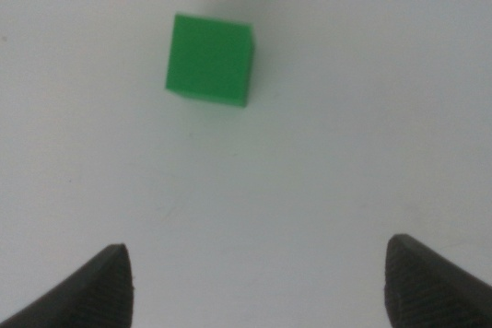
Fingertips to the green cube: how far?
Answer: ~17.8 centimeters
